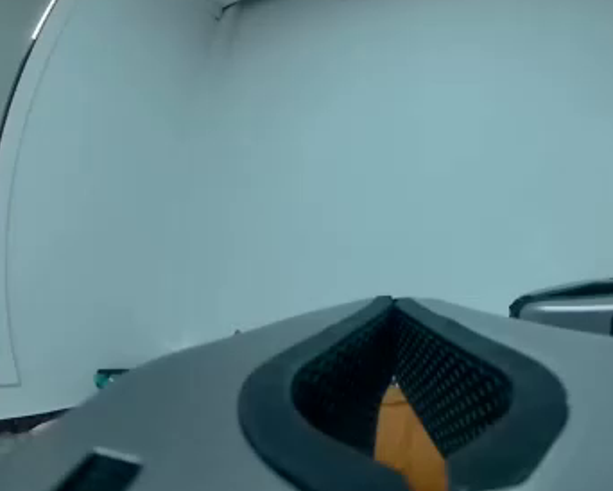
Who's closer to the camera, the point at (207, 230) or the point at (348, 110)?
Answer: The point at (348, 110).
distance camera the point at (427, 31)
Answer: 906 millimetres.
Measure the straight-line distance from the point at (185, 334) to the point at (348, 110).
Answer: 1642 millimetres.
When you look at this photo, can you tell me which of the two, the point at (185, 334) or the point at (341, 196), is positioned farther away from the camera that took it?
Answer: The point at (185, 334).
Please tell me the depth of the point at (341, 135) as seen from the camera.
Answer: 1162 millimetres.
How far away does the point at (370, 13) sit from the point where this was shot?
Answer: 1068 millimetres.
